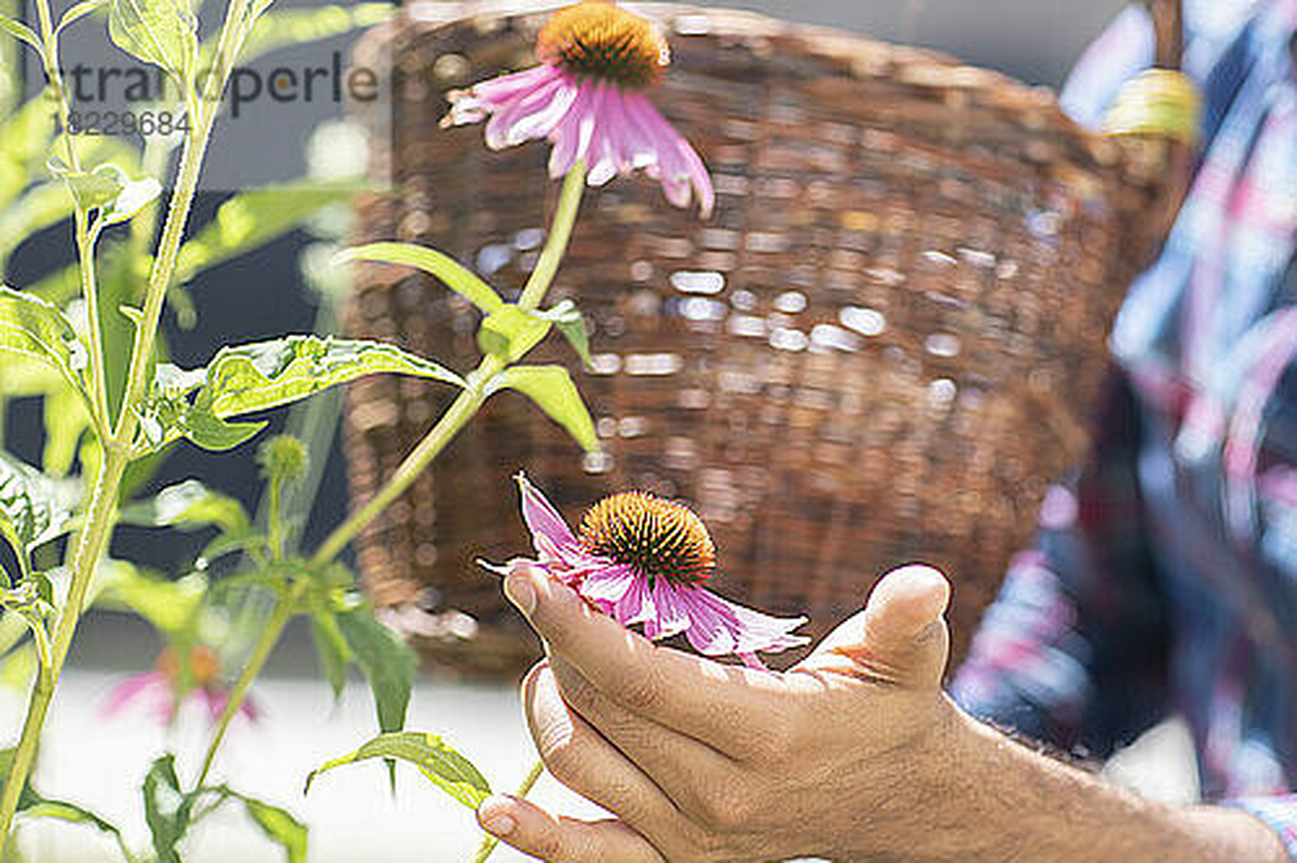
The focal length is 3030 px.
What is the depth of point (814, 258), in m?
1.238
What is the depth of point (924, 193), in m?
1.246
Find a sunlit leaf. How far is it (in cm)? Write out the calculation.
Location: (300, 373)
Opposite edges: (204, 383), (453, 373)
Span in pixels = sqrt((453 - 204)**2 + (383 - 373)**2) = 249 px
Real span ~ 8.0 cm
Depth = focal length * real span / span in pixels = 3030 * 8.0 / 249 = 97.3 cm
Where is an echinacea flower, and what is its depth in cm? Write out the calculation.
Location: (651, 573)
Opposite edges: (521, 497), (801, 645)
Span in pixels = sqrt((801 - 521)**2 + (645 - 497)**2) = 317 px
Real span ~ 10.1 cm
Depth = focal length * real span / span in pixels = 3030 * 10.1 / 317 = 96.5 cm
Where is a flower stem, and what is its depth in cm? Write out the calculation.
Location: (424, 445)
Opposite edges: (201, 778), (580, 165)
Span in pixels = sqrt((580 - 201)**2 + (778 - 165)**2) = 721 px
Real span ~ 25.3 cm
Depth = focal length * real span / span in pixels = 3030 * 25.3 / 721 = 106.3 cm
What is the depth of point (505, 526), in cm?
126.5
